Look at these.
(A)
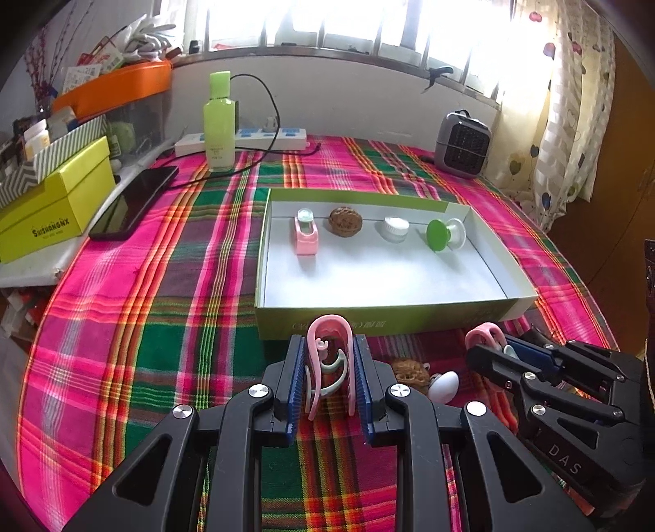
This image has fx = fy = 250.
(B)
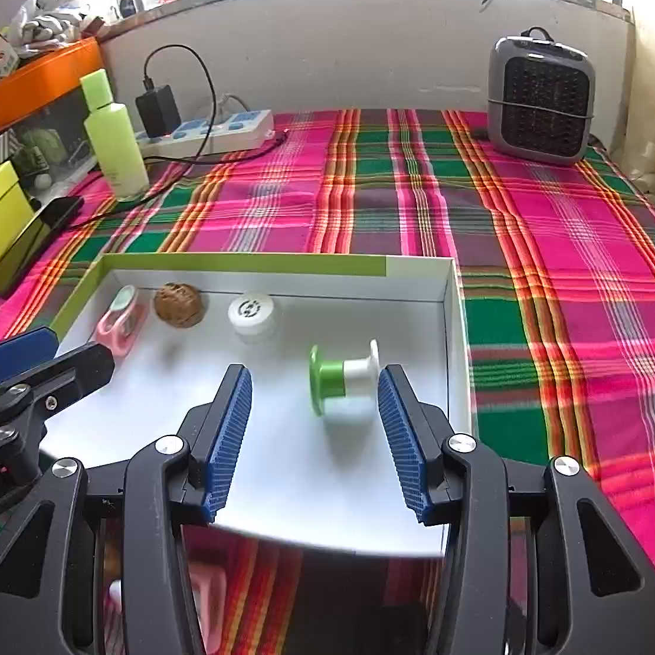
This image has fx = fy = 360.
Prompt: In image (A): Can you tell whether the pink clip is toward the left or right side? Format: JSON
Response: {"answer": "right"}

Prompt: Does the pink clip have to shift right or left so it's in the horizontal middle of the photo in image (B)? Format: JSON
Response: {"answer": "right"}

